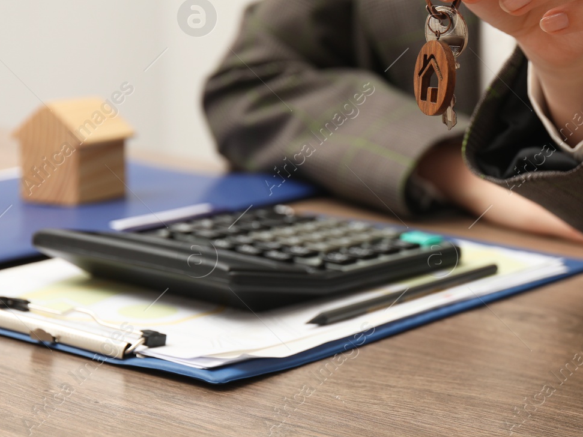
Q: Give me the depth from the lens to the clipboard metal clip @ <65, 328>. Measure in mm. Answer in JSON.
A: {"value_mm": 540}
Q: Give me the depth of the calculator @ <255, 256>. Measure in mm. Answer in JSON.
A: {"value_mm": 593}
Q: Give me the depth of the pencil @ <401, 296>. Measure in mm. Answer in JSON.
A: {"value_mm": 598}
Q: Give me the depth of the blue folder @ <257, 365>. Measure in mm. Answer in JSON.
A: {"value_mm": 518}
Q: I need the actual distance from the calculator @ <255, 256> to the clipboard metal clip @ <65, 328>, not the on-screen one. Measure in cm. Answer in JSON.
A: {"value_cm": 9.4}
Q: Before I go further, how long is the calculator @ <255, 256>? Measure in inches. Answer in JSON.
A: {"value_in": 7.4}
